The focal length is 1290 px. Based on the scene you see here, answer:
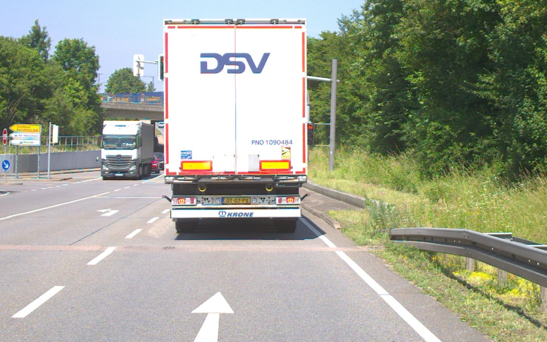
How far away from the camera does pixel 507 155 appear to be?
35497 mm

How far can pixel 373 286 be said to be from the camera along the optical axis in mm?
15096

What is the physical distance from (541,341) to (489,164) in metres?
26.6

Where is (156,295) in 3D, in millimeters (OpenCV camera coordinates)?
(-1278, 1345, 14095)

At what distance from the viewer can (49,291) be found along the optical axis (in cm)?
1426

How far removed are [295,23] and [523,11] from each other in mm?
11630

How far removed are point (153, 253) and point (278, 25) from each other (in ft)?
16.6

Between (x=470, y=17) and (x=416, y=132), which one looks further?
(x=416, y=132)

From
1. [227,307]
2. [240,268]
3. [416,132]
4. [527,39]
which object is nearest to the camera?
[227,307]

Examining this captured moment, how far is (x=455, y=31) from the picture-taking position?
129 ft

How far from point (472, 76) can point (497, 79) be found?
16.0 ft

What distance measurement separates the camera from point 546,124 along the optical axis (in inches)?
1132

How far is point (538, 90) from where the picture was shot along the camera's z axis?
29514 mm

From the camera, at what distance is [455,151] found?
128 ft

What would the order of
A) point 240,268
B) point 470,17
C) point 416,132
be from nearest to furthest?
point 240,268 → point 470,17 → point 416,132

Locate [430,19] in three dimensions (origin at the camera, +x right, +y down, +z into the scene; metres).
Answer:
(4.84, -4.66, 39.98)

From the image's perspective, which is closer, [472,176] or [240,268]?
[240,268]

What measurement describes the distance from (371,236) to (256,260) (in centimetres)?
563

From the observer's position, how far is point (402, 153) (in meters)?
52.3

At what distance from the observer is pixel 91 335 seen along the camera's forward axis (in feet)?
36.0

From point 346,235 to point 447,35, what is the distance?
15171 millimetres

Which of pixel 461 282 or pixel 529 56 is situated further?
pixel 529 56

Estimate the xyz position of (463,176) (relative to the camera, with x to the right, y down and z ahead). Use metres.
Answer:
(5.68, 0.17, 38.64)
